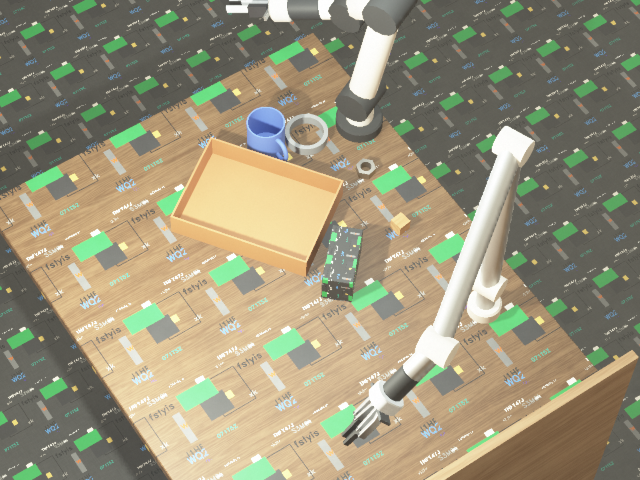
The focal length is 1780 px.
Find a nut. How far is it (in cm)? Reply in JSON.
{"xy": [365, 173], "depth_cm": 387.3}
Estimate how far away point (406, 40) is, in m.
4.95
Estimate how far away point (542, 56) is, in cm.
493.1
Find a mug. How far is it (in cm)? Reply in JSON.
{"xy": [267, 133], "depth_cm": 394.3}
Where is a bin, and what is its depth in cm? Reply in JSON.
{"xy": [257, 206], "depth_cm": 384.3}
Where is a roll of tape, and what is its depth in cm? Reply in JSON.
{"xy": [306, 148], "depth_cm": 390.0}
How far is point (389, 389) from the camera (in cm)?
314.2
